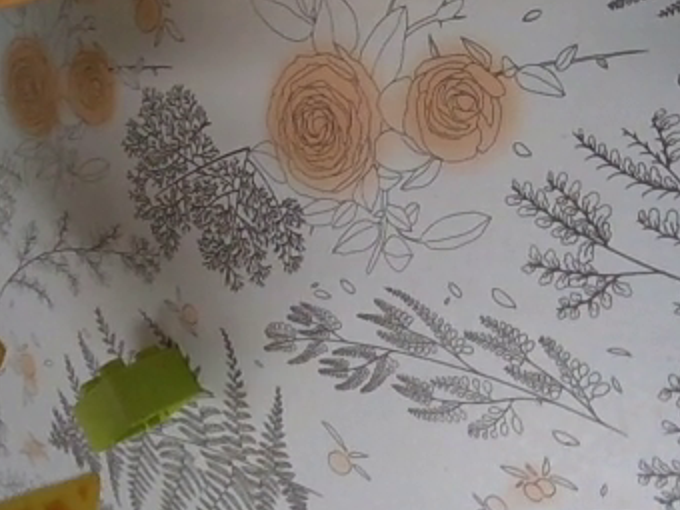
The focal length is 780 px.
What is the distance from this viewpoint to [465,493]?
216mm

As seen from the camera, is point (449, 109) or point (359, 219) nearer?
point (449, 109)

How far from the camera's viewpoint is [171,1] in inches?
9.55

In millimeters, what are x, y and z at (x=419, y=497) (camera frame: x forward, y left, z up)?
(226, -22, -69)

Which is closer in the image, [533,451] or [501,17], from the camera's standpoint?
[501,17]

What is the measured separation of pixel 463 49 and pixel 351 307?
0.259ft

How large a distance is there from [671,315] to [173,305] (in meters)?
0.166

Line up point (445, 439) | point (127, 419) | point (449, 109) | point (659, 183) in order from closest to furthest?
point (659, 183) < point (449, 109) < point (445, 439) < point (127, 419)

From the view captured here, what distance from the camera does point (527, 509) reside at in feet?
0.676

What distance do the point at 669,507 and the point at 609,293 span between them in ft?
0.167

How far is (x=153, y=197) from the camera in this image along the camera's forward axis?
0.269 meters

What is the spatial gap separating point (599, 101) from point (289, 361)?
12.3 centimetres

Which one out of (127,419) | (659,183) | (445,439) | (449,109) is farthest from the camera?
(127,419)

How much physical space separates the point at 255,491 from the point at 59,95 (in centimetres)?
16.4

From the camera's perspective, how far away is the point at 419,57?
195mm

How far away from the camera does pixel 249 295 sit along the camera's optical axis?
25.1cm

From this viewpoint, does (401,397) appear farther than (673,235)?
Yes

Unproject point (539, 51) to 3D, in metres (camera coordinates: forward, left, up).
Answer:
(0.177, -0.044, 0.045)

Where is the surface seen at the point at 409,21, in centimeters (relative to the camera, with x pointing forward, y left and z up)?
(19.5, -1.7, 5.8)

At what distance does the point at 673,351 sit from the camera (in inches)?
6.87

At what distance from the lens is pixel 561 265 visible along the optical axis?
0.608ft

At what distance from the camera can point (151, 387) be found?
0.862 feet

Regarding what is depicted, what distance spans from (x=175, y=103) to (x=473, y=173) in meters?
0.108
